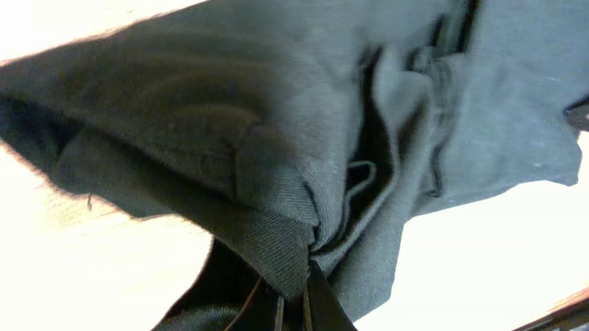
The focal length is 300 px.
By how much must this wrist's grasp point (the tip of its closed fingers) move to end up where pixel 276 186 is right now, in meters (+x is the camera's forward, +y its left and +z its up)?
(0.006, 0.006, 0.027)

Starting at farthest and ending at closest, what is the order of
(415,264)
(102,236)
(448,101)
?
(415,264)
(102,236)
(448,101)

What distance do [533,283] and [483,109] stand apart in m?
0.307

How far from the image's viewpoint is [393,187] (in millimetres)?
191

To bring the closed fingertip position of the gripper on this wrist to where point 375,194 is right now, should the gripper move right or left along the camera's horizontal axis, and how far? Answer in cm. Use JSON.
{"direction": "right", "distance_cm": 5.1}

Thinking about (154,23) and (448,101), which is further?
(448,101)

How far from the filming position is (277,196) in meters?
0.100

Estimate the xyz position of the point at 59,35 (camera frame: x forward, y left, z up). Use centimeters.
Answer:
(19.2, 15.3, 8.5)

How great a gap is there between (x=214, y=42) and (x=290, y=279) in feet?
0.475

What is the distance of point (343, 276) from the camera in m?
0.182

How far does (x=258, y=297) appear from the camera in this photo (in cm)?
6.7

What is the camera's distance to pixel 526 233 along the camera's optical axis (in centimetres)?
35.0

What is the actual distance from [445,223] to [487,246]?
2.95 inches

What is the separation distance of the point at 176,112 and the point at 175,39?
0.052m

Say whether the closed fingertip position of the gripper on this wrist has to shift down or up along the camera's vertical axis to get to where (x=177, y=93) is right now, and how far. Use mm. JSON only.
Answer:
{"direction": "up", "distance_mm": 72}

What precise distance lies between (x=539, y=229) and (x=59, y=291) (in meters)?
0.505

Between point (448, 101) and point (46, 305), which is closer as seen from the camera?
point (448, 101)

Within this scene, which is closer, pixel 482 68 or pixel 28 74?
pixel 28 74

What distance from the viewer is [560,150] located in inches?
9.62

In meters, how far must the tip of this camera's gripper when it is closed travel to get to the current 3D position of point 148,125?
0.103

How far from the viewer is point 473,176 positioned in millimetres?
234

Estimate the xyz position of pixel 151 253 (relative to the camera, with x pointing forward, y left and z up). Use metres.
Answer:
(0.261, 0.127, -0.077)

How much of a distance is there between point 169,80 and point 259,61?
51 millimetres

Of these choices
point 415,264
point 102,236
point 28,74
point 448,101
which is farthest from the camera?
point 415,264

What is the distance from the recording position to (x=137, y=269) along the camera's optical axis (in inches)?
10.42

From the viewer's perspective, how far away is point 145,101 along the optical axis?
0.512 feet

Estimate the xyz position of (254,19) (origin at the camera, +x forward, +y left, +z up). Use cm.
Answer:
(17.9, 2.5, 8.8)
